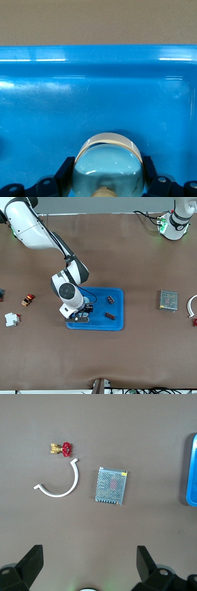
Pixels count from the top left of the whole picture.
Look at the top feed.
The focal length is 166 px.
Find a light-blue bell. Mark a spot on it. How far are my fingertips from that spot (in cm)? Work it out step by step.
Where the fingertips would meet: at (108, 163), depth ~ 16.4 cm
Light-blue bell: at (108, 170), depth ~ 11.6 cm
Forward = object depth - fingertip depth = 11.6 - 16.4 = -4.8 cm
Right of the fingertips ~ 0.3 cm
Down from the fingertips ~ -1.2 cm
Total distance = sqrt(forward**2 + right**2 + down**2) = sqrt((-4.8)**2 + 0.3**2 + (-1.2)**2) = 5.0 cm
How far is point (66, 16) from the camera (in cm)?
15.3
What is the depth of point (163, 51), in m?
0.117
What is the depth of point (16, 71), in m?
0.149
